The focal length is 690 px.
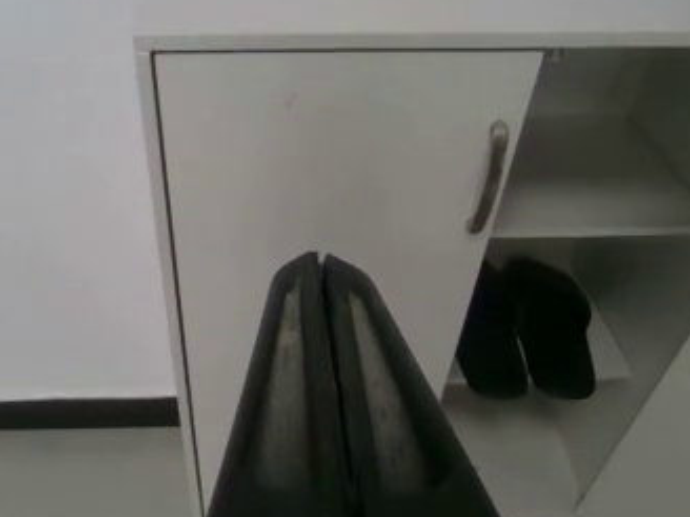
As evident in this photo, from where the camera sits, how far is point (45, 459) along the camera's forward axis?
1120 mm

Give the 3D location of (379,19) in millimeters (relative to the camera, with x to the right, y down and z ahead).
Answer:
(21, -161, 484)

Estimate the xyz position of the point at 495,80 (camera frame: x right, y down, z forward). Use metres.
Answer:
(0.104, -0.126, 0.514)

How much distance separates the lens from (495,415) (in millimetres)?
1109

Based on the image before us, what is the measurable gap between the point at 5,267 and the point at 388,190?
2.113 ft

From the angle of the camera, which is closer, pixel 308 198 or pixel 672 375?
pixel 308 198

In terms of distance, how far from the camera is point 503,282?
96.9 cm

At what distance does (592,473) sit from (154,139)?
78.9 centimetres

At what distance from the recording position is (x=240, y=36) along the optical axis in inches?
17.90

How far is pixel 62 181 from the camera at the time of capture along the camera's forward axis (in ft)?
2.821

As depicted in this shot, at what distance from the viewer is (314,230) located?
1.881ft

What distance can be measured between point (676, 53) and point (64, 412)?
1.037 meters

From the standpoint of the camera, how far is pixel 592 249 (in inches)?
39.42

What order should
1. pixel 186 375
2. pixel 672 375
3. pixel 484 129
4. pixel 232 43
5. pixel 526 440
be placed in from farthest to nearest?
pixel 526 440 → pixel 672 375 → pixel 186 375 → pixel 484 129 → pixel 232 43

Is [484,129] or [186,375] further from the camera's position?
[186,375]

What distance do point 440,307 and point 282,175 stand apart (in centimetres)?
21.8

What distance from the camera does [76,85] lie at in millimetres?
784

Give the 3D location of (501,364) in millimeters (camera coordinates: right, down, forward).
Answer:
(190, 132, 873)

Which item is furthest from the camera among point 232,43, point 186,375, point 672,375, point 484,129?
point 672,375

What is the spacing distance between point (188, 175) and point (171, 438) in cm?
78.2

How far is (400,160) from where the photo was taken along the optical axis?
54.4cm

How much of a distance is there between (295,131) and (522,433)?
0.759 m

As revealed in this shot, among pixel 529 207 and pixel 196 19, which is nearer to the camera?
pixel 196 19
